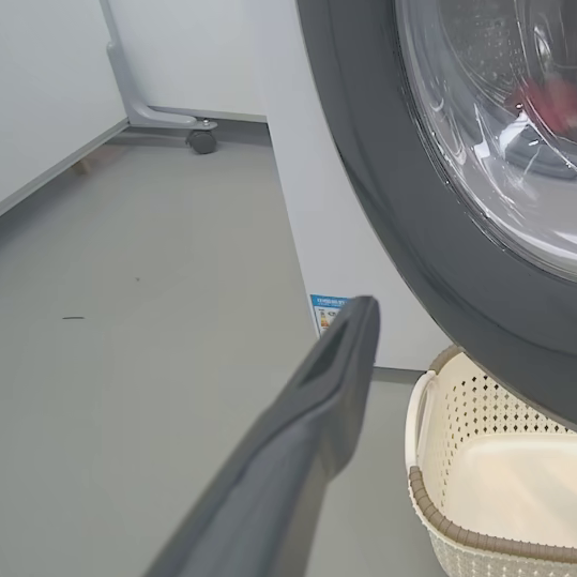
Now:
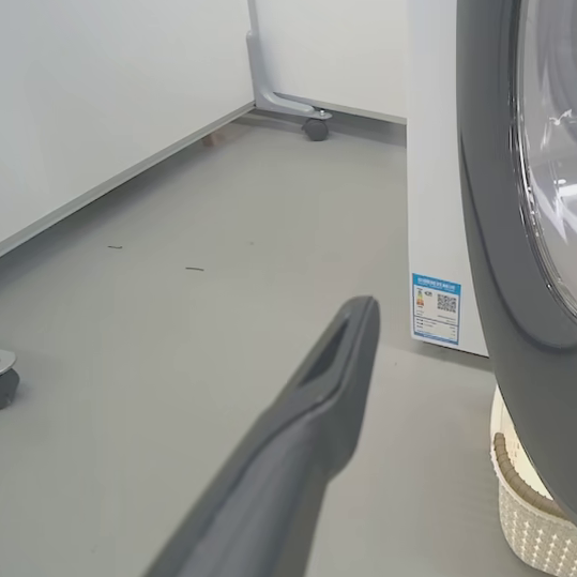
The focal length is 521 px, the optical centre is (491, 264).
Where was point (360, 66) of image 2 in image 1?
[240, 68]
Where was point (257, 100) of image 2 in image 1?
[130, 116]
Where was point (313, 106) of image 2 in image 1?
[194, 116]
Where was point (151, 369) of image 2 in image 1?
[29, 443]
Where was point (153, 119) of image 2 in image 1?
[4, 154]
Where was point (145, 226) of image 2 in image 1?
[11, 276]
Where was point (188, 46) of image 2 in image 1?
[35, 66]
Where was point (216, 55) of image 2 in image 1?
[72, 72]
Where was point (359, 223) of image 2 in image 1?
[259, 239]
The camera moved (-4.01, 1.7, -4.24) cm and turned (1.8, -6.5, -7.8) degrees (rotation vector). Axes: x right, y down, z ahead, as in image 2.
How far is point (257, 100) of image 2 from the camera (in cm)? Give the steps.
Match in image 1: (130, 116)
Lens distortion: too large to triangulate
Estimated depth ≈ 126.7 cm
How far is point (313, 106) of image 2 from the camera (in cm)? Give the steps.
Match in image 1: (194, 116)
Lens distortion: small
Without the rotation = (194, 116) rotated by (-1.8, 6.5, 7.8) degrees = (290, 108)
Parallax in x = 290 − 313 = -23 px
Pixels from centre = 290 − 491 = -201 px
Depth = (focal length × move right − pixels from centre × move ahead) / parallax = (521 × (-4.01) − (-201) × (-4.24)) / (-23) = (-2089.21 − 852.24) / (-23) = -2941.45 / (-23) = 127.9 cm
